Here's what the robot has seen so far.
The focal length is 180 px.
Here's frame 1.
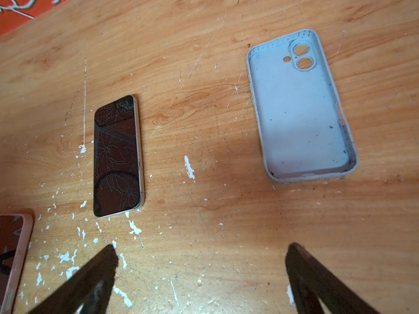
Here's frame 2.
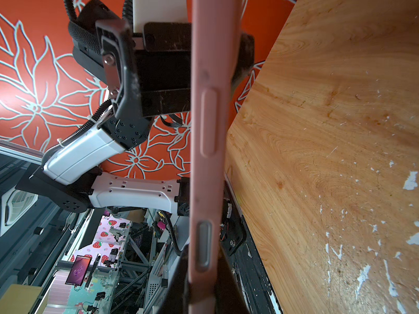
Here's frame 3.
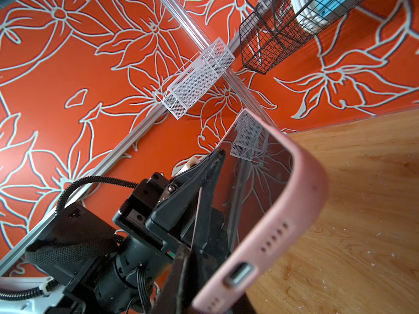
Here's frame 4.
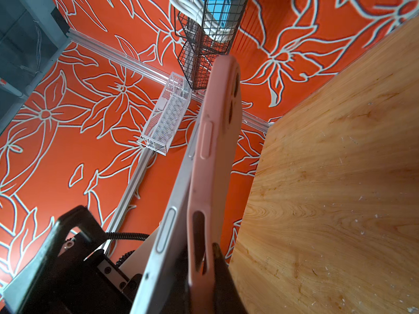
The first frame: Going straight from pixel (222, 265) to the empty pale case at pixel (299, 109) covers 16.2cm.
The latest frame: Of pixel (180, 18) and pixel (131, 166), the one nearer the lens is pixel (180, 18).
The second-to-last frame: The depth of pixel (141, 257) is 16.6cm.
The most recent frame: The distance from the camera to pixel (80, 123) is 67.4cm.
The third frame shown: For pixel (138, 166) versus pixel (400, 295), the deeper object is pixel (138, 166).
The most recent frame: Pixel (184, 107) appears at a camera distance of 66.4cm.
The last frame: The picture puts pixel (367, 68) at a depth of 35.4cm.
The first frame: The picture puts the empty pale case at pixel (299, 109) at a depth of 18.2cm.
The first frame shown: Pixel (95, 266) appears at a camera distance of 7.5cm.
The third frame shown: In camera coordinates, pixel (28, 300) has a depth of 20.3cm.
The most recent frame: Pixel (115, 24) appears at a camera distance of 60.9cm.
